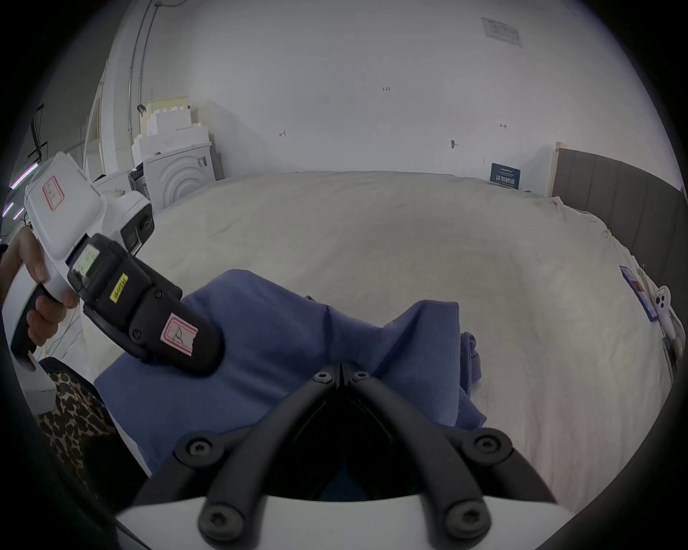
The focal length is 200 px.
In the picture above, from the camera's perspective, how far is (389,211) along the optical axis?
1.154ft

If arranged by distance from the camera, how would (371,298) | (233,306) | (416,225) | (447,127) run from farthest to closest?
(447,127) > (416,225) > (371,298) > (233,306)

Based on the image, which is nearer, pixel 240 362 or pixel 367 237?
pixel 240 362

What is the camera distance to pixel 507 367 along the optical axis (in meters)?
0.110

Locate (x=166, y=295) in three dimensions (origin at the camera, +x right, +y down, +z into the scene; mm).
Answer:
(-117, 13, 100)

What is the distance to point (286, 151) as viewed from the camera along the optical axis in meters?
1.090

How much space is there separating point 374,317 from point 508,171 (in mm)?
1160

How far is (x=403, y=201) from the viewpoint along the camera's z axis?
1.331ft

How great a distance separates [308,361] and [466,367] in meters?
0.100

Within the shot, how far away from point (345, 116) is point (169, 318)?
118.4 cm

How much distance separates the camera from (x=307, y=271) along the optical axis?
0.219 m

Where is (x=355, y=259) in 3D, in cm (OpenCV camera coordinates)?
(1.2, -1.8, 23.2)

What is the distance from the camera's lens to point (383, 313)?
0.546 ft

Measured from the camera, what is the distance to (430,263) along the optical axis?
0.219m

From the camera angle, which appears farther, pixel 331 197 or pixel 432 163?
pixel 432 163

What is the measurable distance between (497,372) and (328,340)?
0.410ft

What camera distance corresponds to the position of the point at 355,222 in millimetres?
316

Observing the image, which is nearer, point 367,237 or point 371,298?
point 371,298

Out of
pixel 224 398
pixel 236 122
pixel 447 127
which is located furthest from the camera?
pixel 236 122

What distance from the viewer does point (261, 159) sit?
1167mm

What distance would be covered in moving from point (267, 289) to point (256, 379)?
0.064 meters

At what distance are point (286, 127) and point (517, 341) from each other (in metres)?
1.394

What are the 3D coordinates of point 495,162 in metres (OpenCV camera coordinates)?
(0.775, -0.579, 0.746)
